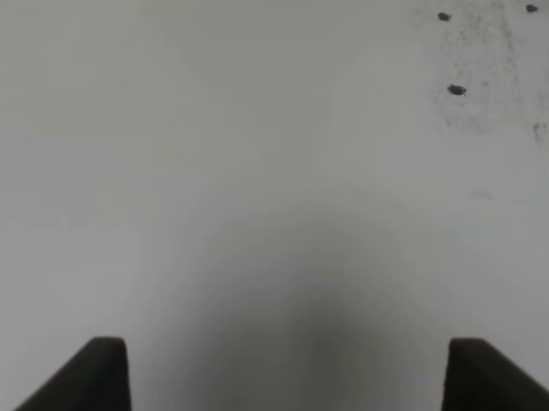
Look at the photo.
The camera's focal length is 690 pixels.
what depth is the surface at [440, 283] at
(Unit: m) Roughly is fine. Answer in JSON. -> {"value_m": 0.35}
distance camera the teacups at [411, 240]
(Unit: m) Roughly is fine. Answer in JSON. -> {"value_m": null}
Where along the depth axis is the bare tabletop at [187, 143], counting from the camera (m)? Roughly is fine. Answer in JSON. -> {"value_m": 0.39}
